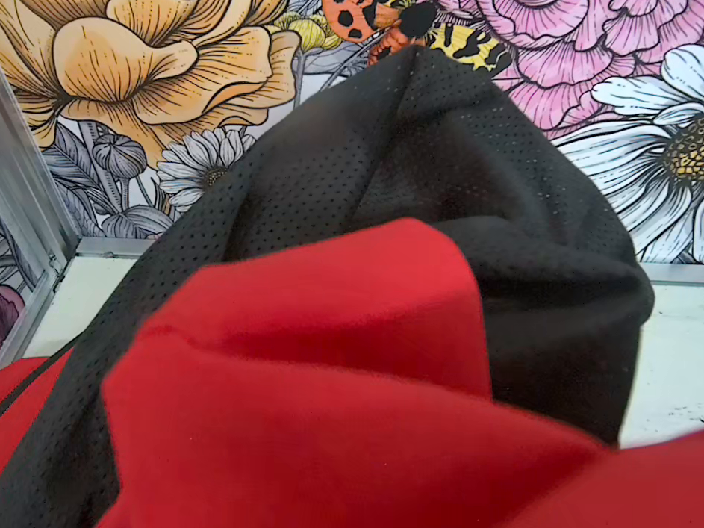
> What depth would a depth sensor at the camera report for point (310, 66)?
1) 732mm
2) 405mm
2
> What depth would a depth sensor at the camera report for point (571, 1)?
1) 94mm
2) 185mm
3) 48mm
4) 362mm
4
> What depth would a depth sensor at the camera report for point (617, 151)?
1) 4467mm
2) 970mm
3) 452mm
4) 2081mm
3
